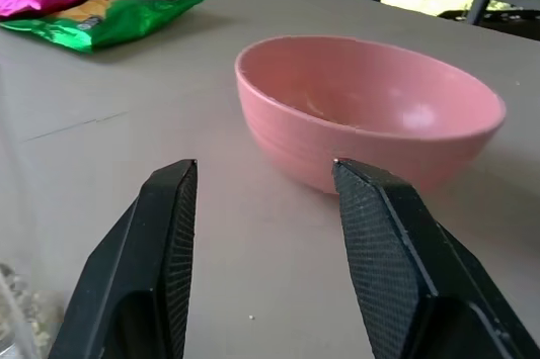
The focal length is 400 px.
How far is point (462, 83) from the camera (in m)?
0.23
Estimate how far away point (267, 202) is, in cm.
19.8
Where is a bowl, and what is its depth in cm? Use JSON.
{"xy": [369, 109], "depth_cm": 25.2}
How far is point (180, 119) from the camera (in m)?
0.27
